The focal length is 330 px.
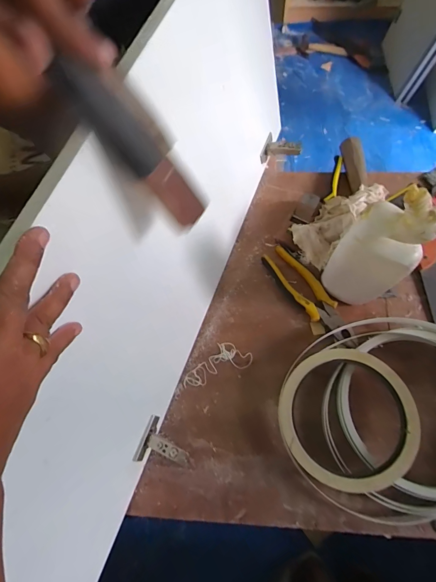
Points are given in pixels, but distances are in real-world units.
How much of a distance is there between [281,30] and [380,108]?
0.787 metres

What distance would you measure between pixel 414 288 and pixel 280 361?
10.70 inches

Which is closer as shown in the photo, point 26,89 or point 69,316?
point 26,89

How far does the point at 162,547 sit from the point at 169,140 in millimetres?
1259

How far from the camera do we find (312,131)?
1.716 meters

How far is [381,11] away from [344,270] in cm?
206.9

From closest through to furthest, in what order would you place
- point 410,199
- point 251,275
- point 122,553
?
point 410,199
point 251,275
point 122,553

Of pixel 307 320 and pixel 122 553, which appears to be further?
pixel 122 553

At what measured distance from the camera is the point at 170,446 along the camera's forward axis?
1.482 ft

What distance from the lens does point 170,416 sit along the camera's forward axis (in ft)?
1.703

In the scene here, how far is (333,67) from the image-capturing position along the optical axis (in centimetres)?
185.3

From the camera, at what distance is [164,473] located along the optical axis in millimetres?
492

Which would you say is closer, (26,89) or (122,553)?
(26,89)

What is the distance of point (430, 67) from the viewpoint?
1551mm

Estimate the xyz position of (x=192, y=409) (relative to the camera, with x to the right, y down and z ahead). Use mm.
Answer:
(-41, 187, 521)

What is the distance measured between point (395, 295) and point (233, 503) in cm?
42.0

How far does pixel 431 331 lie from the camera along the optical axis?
512 mm

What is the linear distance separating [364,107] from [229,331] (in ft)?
5.731

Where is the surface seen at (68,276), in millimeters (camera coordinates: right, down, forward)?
(-122, -12, 269)

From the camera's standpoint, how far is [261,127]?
61.5 cm

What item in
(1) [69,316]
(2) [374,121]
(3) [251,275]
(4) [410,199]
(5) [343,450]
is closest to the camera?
(4) [410,199]

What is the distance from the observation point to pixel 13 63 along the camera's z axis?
32.3 centimetres

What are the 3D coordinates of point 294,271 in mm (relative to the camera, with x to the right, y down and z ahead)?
(138, -35, 594)
